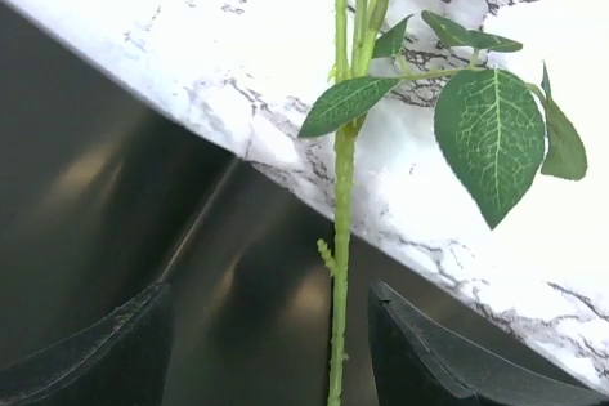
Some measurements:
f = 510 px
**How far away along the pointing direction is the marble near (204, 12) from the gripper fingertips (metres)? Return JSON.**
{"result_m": 0.094}

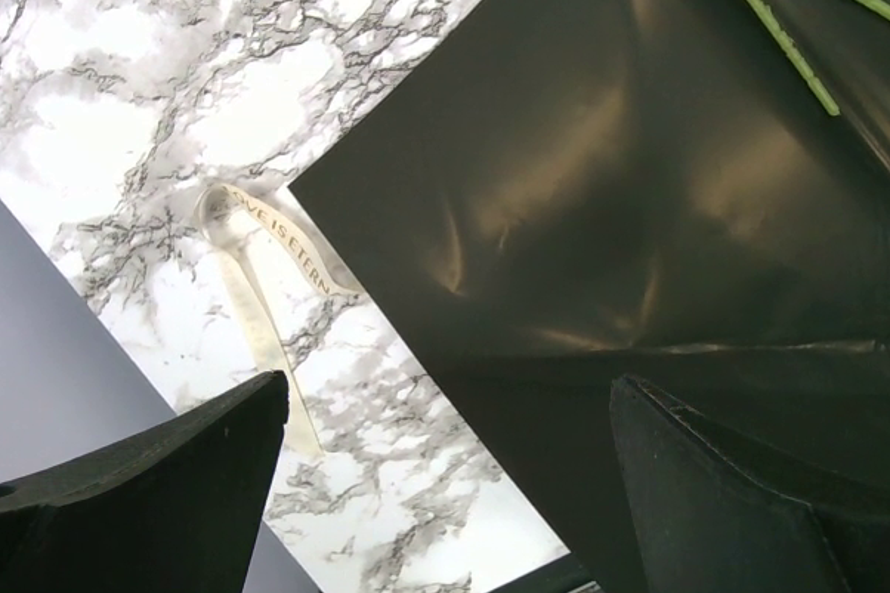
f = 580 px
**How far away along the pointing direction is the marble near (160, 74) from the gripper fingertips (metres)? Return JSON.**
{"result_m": 0.268}

